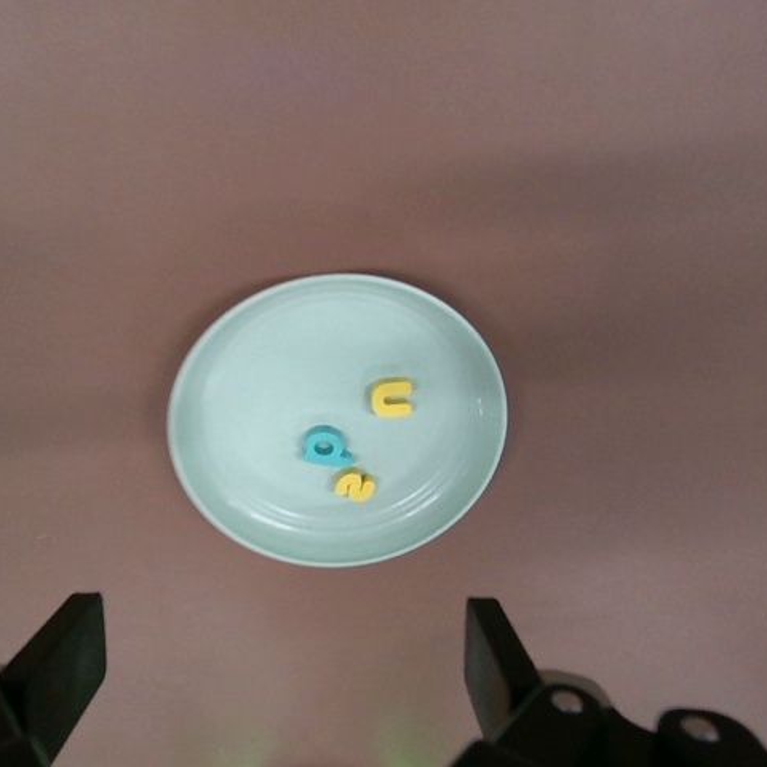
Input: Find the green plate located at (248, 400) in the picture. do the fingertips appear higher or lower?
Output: Lower.
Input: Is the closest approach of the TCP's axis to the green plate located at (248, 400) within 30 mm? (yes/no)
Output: No.
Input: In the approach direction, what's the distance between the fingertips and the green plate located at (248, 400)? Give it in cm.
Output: 21.5 cm.
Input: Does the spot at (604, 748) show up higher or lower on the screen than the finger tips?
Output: Lower.
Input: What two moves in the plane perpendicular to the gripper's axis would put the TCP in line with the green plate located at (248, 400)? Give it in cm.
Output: Left by 3.7 cm, then up by 2.6 cm.
